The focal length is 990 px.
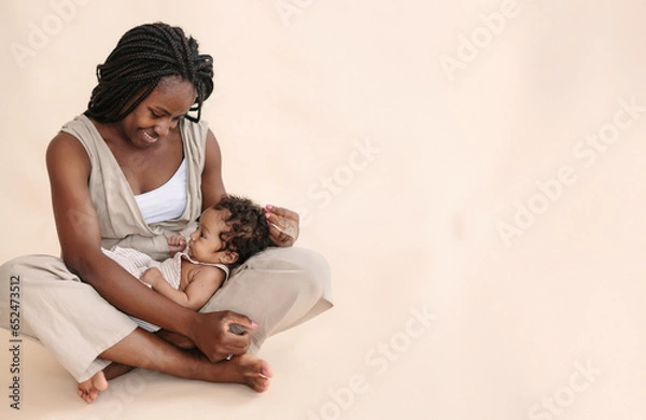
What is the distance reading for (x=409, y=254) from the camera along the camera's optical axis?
12.8ft

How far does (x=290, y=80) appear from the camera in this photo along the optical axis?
4406 mm

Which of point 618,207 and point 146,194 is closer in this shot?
point 146,194

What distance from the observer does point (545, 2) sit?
4496 mm

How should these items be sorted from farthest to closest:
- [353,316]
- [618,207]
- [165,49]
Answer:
1. [618,207]
2. [353,316]
3. [165,49]

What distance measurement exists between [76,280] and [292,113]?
1.94 m

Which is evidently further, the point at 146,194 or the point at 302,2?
the point at 302,2

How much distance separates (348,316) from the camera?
336cm

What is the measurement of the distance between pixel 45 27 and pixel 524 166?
2.13 meters

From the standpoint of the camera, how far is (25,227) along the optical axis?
12.6 ft

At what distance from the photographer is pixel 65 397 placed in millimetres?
2689

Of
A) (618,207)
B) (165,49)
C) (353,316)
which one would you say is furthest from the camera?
(618,207)

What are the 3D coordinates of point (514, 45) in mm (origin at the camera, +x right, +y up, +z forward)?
(863, 741, 4480)

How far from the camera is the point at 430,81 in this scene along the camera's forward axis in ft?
14.6

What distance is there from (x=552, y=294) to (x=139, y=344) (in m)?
1.62

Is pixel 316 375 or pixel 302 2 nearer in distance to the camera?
pixel 316 375

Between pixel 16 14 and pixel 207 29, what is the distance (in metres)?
0.80

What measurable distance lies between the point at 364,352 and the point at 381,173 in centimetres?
138

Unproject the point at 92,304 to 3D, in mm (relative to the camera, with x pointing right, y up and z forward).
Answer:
(-605, -247, 2598)

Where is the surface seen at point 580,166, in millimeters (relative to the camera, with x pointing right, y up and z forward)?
(1113, 188, 4281)

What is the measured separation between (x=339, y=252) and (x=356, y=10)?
4.10 ft

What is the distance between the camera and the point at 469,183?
4.27 meters

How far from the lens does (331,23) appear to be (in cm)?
450
